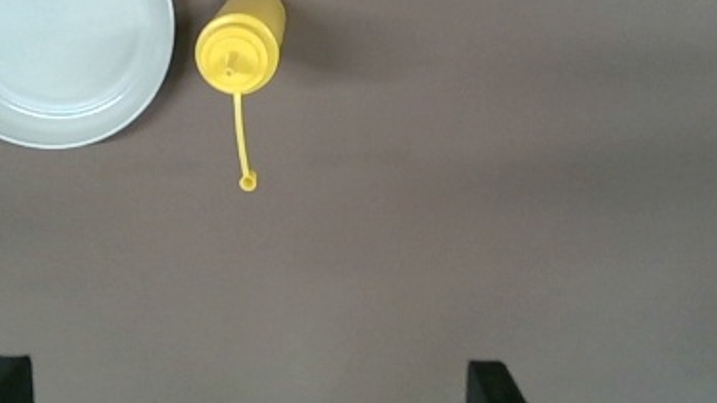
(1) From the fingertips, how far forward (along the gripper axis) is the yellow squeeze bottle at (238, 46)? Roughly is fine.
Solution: Roughly 26 centimeters ahead of the tips.
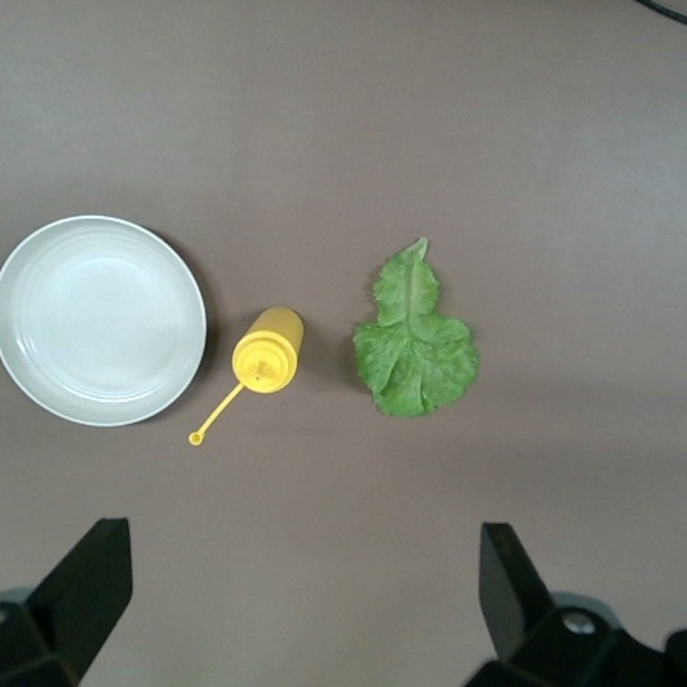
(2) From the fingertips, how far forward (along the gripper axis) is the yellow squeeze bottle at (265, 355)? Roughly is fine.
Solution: Roughly 27 centimeters ahead of the tips.
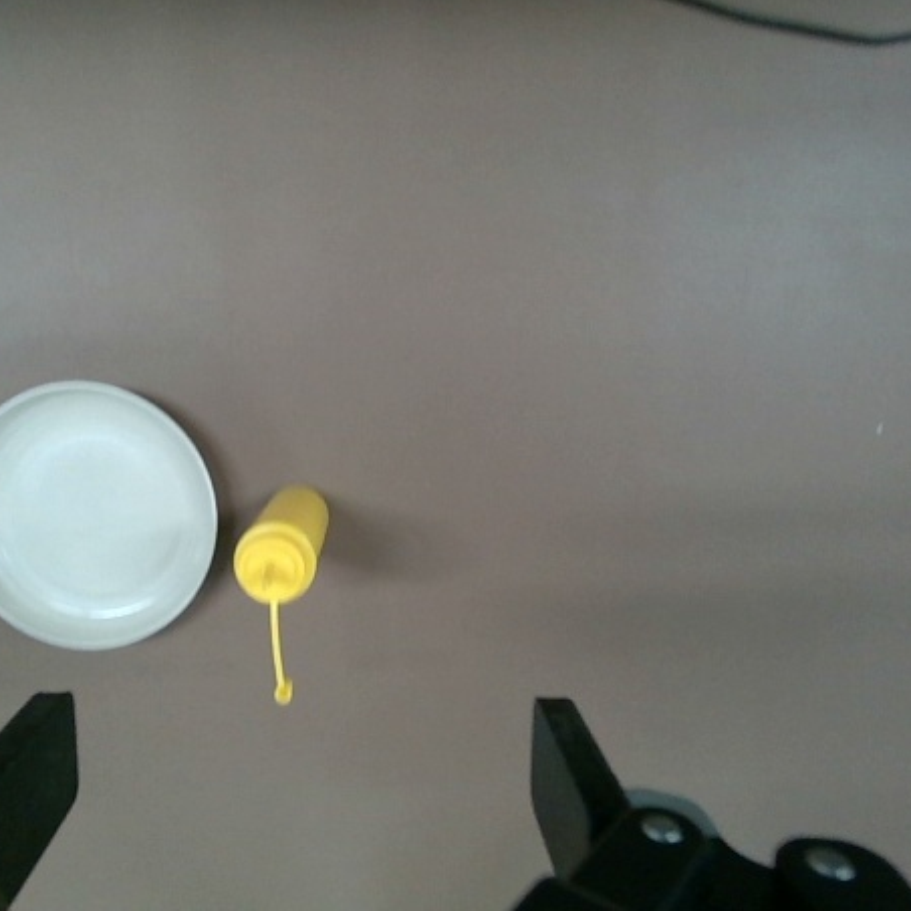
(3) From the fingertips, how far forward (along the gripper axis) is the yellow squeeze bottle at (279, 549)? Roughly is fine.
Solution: Roughly 27 centimeters ahead of the tips.
